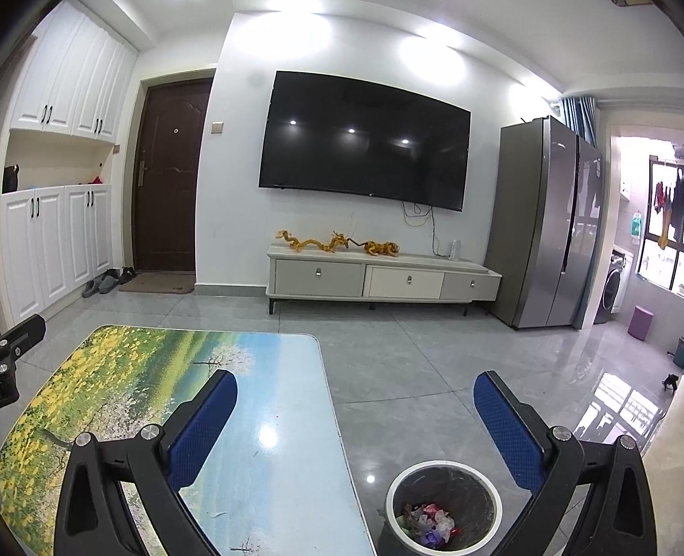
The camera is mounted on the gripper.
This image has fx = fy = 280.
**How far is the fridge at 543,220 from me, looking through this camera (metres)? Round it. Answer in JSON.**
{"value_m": 1.61}

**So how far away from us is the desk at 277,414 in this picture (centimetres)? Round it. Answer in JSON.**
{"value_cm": 37}

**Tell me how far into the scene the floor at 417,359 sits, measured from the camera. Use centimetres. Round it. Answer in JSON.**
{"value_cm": 141}

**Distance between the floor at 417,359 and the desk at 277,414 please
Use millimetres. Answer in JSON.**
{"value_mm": 1183}

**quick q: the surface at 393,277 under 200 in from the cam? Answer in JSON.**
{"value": true}

